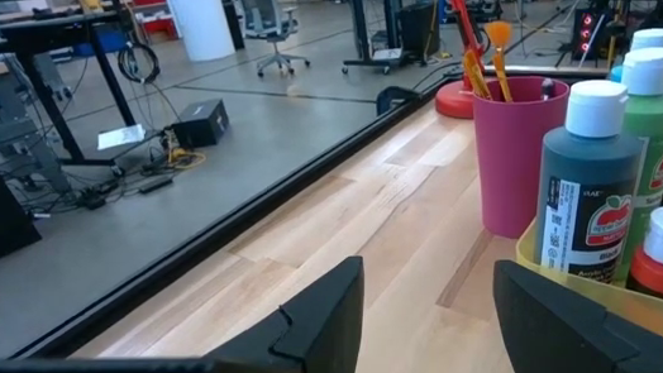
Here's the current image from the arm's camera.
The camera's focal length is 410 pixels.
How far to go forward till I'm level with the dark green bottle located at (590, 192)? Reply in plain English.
Looks like 10 cm.

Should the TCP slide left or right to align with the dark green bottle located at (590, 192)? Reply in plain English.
My answer: right.

